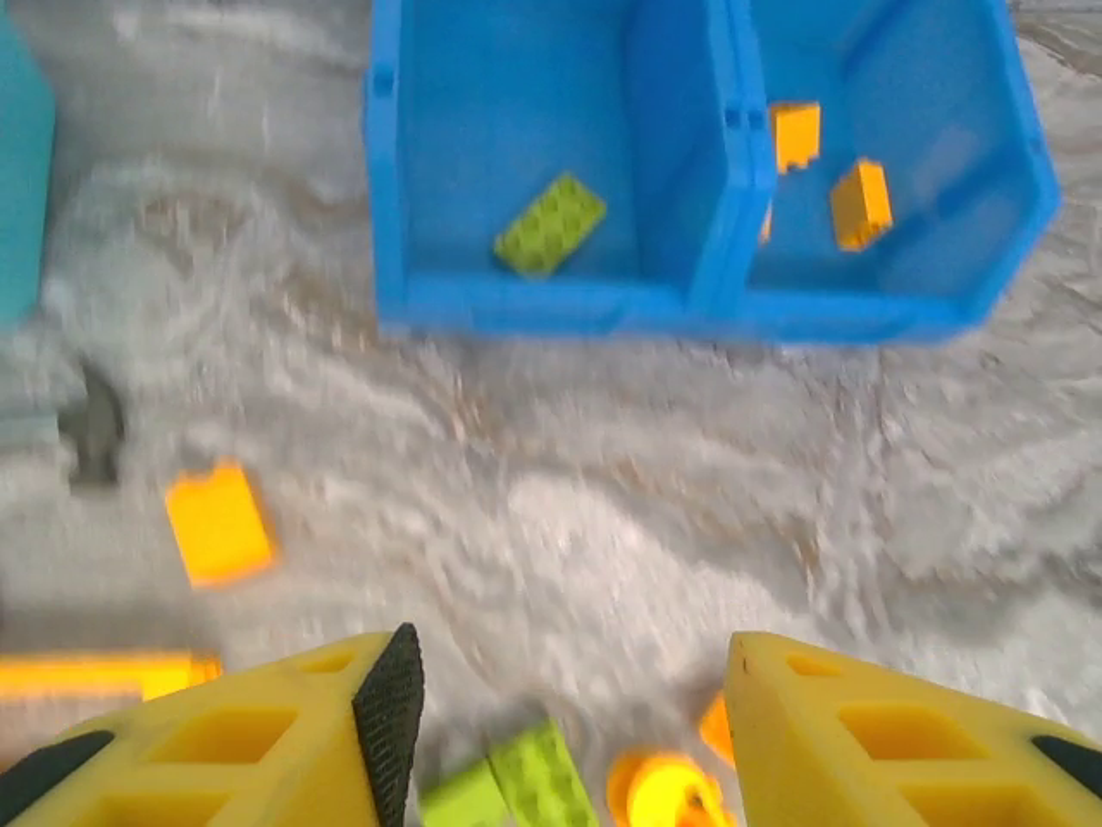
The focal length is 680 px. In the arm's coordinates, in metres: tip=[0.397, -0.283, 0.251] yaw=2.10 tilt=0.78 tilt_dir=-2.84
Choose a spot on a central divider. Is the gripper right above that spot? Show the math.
Central divider: pixel (744, 155)
Spot straight below the gripper: (458, 643)
Offset right in the picture ≈ 0.100 m
Offset up in the picture ≈ 0.191 m
Picture right, in the arm's axes = (cos(yaw), sin(yaw)) = (cos(2.10), sin(2.10)) = (-0.505, 0.863)
Picture up, in the arm's axes = (-sin(yaw), cos(yaw)) = (-0.863, -0.505)
Move = offset right * picture right + offset up * picture up = 0.100 * (-0.505, 0.863) + 0.191 * (-0.863, -0.505) = (-0.215, -0.010) m
Goal = tip + move = (0.397, -0.283) + (-0.215, -0.010) = (0.182, -0.293) m
Distance to move = sqrt((-0.215)^2 + (-0.010)^2) = 0.215 m
Lined up (within 0.02 m)? 0.215 >= 0.02, so no
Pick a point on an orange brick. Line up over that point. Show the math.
Orange brick: pixel (219, 522)
Spot straight below the gripper: (458, 643)
Offset right in the picture ≈ -0.102 m
Offset up in the picture ≈ 0.047 m
Picture right, in the arm's axes = (cos(yaw), sin(yaw)) = (cos(2.10), sin(2.10)) = (-0.505, 0.863)
Picture up, in the arm's axes = (-sin(yaw), cos(yaw)) = (-0.863, -0.505)
Move = offset right * picture right + offset up * picture up = -0.102 * (-0.505, 0.863) + 0.047 * (-0.863, -0.505) = (0.011, -0.112) m
Goal = tip + move = (0.397, -0.283) + (0.011, -0.112) = (0.408, -0.395) m
Distance to move = sqrt(0.011^2 + (-0.112)^2) = 0.113 m
Lined up already (within 0.02 m)? 0.113 >= 0.02, so no
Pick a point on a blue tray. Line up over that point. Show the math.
Blue tray: pixel (551, 307)
Spot straight below the gripper: (458, 643)
Offset right in the picture ≈ 0.031 m
Offset up in the picture ≈ 0.145 m
Picture right, in the arm's axes = (cos(yaw), sin(yaw)) = (cos(2.10), sin(2.10)) = (-0.505, 0.863)
Picture up, in the arm's axes = (-sin(yaw), cos(yaw)) = (-0.863, -0.505)
Move = offset right * picture right + offset up * picture up = 0.031 * (-0.505, 0.863) + 0.145 * (-0.863, -0.505) = (-0.141, -0.046) m
Goal = tip + move = (0.397, -0.283) + (-0.141, -0.046) = (0.256, -0.329) m
Distance to move = sqrt((-0.141)^2 + (-0.046)^2) = 0.148 m
Lined up already (within 0.02 m)? 0.148 >= 0.02, so no
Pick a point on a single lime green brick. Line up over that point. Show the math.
Single lime green brick: pixel (551, 224)
Spot straight below the gripper: (458, 643)
Offset right in the picture ≈ 0.039 m
Offset up in the picture ≈ 0.213 m
Picture right, in the arm's axes = (cos(yaw), sin(yaw)) = (cos(2.10), sin(2.10)) = (-0.505, 0.863)
Picture up, in the arm's axes = (-sin(yaw), cos(yaw)) = (-0.863, -0.505)
Move = offset right * picture right + offset up * picture up = 0.039 * (-0.505, 0.863) + 0.213 * (-0.863, -0.505) = (-0.204, -0.074) m
Goal = tip + move = (0.397, -0.283) + (-0.204, -0.074) = (0.193, -0.357) m
Distance to move = sqrt((-0.204)^2 + (-0.074)^2) = 0.217 m
Lined up already (within 0.02 m)? 0.217 >= 0.02, so no
